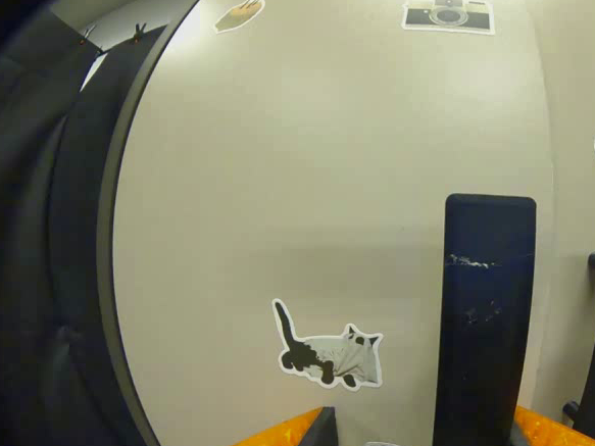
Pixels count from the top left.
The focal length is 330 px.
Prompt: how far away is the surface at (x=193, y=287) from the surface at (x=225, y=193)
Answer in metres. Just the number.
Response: 0.060

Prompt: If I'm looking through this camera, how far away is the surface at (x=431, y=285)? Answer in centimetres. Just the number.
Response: 13.3

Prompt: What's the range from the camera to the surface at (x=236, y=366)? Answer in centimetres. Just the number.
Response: 16.2

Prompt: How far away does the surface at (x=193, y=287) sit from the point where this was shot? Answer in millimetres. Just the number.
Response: 176

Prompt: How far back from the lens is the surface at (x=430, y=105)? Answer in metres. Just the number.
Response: 0.145

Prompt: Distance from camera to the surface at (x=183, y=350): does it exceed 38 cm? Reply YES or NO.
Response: NO

